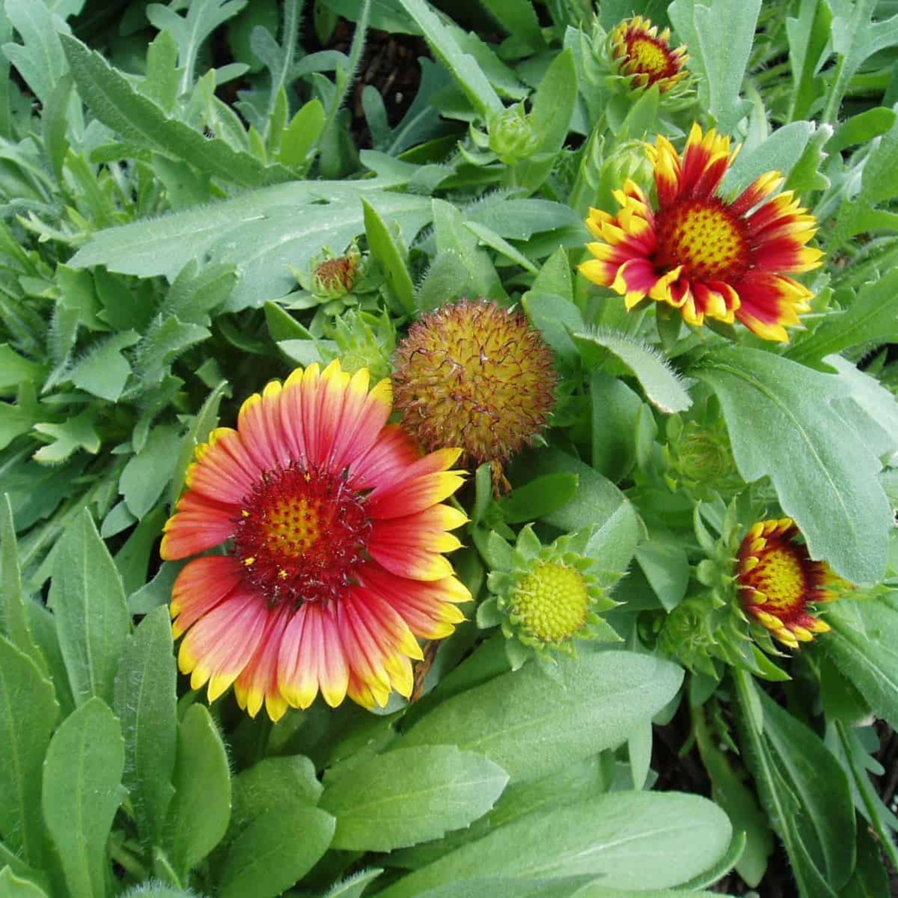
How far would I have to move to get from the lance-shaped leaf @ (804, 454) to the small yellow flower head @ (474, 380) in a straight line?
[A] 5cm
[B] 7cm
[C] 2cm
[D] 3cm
B

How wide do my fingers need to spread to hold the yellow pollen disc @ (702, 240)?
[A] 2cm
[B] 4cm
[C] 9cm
A

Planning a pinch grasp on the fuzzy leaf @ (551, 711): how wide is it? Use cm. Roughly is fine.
2cm.

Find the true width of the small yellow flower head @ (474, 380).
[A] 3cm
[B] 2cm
A

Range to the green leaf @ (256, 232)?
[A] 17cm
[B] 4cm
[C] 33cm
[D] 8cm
C

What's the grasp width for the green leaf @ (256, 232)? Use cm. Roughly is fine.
3cm.

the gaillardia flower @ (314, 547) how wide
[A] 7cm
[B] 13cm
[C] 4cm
A

